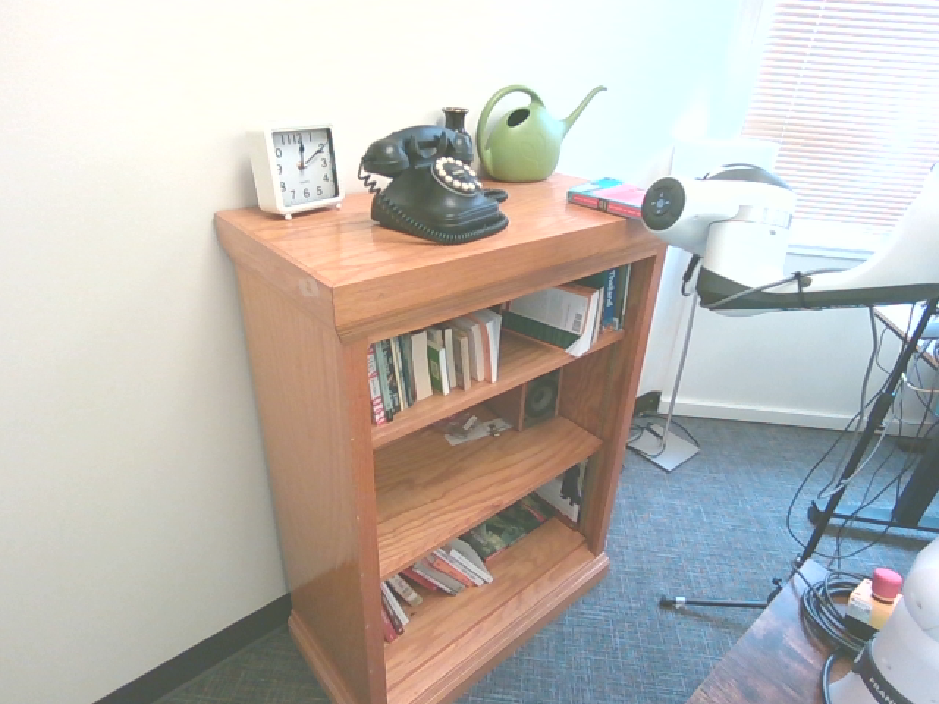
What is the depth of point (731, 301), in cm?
72.9
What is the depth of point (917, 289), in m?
0.597
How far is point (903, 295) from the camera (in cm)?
60.5
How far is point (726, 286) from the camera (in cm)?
72.9
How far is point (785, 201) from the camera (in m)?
0.709
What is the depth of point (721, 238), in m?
0.736
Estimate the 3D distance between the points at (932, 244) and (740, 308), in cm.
20.2
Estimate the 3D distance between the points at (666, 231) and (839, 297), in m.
0.210
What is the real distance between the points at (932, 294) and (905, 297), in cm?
2.3
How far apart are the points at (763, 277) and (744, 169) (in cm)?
13.9
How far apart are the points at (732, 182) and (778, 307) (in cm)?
16.3
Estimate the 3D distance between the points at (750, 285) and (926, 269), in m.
0.173
